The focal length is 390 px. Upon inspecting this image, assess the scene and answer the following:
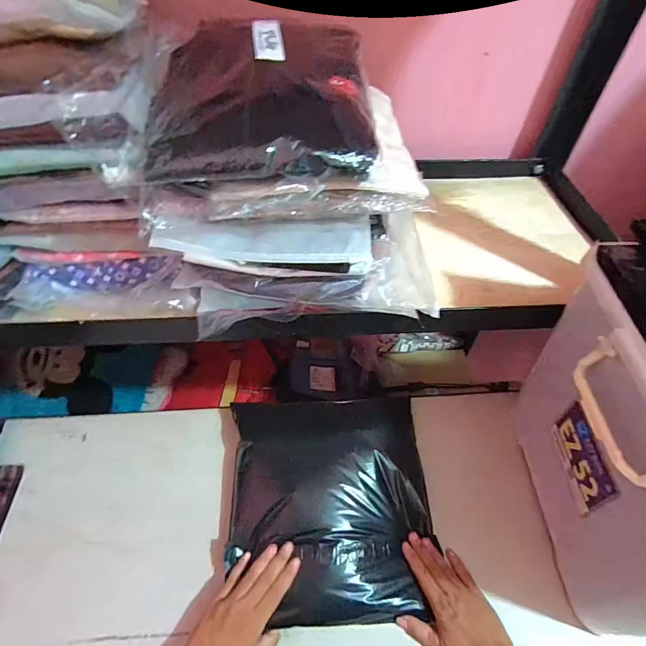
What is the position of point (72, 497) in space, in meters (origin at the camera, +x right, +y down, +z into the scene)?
(-0.359, 0.251, 0.567)

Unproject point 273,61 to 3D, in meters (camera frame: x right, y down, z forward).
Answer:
(-0.054, -0.288, 0.431)

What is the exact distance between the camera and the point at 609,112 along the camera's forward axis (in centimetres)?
76.8

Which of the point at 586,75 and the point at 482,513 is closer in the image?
the point at 482,513

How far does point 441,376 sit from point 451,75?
0.799 m

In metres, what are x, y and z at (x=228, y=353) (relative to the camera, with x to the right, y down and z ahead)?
(-0.299, 0.098, 1.251)

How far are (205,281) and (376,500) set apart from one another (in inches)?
14.82

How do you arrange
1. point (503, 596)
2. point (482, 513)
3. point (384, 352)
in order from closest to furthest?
point (503, 596)
point (482, 513)
point (384, 352)

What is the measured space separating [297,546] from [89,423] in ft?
1.271

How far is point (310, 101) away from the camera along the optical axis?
0.406 m

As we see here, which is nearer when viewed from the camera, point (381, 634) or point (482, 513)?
point (381, 634)

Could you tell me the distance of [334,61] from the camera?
0.462 metres

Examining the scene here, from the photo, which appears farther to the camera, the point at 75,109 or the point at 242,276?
the point at 242,276

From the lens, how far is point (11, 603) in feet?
1.592

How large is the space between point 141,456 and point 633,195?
1006 millimetres

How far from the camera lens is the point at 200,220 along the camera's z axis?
428mm

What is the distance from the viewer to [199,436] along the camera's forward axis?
64.0cm

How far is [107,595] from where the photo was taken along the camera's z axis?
1.684ft

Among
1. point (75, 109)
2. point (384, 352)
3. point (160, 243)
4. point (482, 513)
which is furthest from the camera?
point (384, 352)

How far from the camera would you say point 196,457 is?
0.626 meters

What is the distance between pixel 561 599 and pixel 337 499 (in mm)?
297

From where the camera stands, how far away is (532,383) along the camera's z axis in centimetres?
58.5

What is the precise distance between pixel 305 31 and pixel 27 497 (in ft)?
2.379
